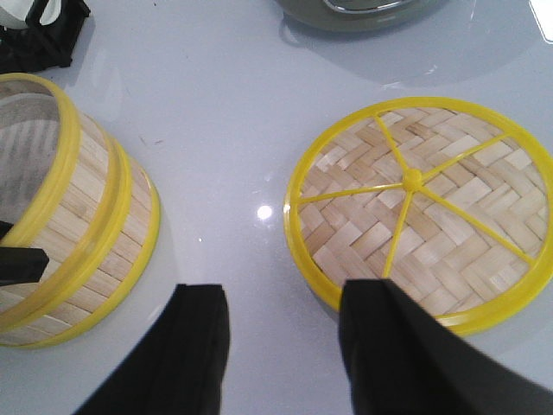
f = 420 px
the spot at pixel <487, 273> camera range ... 0.302 meters
the spot at pixel <399, 357> distance from viewpoint ... 0.079 meters
the spot at pixel <85, 131> camera depth ... 0.344 meters
the spot at pixel <333, 179> / the spot at pixel <283, 306> distance ... 0.116 meters
depth to the spot at pixel <404, 300> ... 0.093 meters
the spot at pixel <283, 306> camera range ... 0.355 meters
the spot at pixel <488, 47> depth ... 0.437 meters
3D dist the spot at pixel <487, 273> to the spot at pixel <399, 357> ... 0.258 meters
